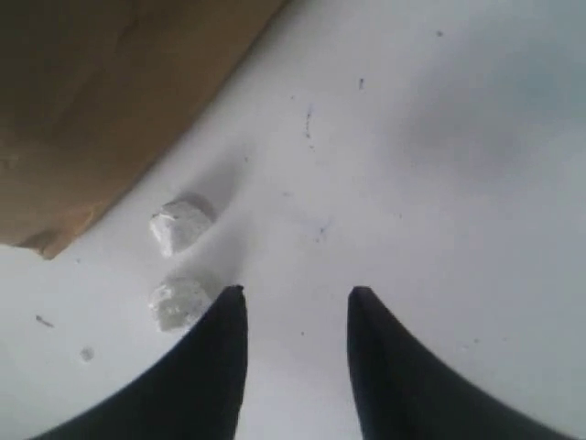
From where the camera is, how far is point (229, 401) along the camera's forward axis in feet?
0.254

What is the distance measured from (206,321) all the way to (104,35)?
67mm

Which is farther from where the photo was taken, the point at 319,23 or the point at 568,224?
the point at 319,23

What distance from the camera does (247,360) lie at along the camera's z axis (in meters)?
0.098

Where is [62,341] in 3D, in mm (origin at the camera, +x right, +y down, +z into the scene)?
(-84, 52, 166)

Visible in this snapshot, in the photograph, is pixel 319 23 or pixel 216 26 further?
pixel 319 23

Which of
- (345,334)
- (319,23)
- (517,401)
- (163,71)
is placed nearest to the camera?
(345,334)

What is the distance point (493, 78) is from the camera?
0.173 meters

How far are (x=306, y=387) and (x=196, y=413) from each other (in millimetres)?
100

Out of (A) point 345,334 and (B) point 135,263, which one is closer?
(A) point 345,334

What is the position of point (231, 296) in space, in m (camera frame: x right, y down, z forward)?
(-0.015, 0.023, 0.109)

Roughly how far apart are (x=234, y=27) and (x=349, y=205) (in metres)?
0.073

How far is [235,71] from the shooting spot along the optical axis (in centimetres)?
18.2

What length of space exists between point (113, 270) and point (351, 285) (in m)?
0.089

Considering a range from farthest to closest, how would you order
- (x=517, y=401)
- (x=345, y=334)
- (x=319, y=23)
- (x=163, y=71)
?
(x=319, y=23), (x=517, y=401), (x=163, y=71), (x=345, y=334)

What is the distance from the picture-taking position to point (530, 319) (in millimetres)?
155

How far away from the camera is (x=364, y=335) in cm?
9.0

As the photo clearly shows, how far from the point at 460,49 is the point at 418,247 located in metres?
0.079

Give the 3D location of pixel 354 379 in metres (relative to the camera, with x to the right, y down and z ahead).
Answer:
(0.013, 0.038, 0.095)

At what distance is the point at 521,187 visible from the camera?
164 millimetres

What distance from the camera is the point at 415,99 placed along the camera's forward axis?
0.174 metres

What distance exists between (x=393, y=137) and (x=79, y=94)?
0.109 metres

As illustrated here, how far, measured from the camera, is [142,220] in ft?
0.568
